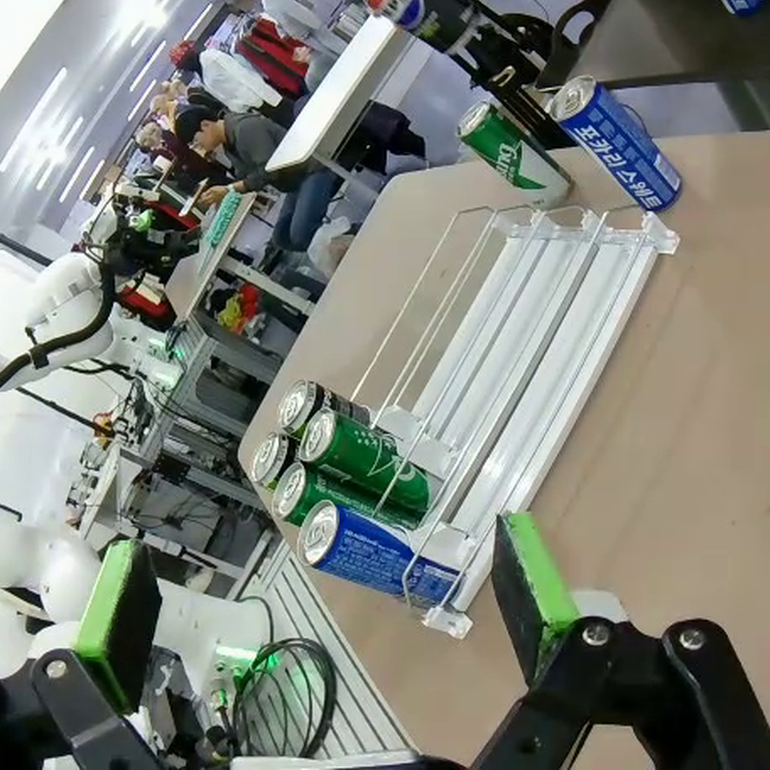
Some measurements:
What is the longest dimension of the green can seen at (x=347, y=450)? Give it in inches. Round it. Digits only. 5
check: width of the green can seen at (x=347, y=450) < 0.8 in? Nope.
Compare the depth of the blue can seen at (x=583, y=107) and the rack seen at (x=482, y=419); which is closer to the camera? blue can
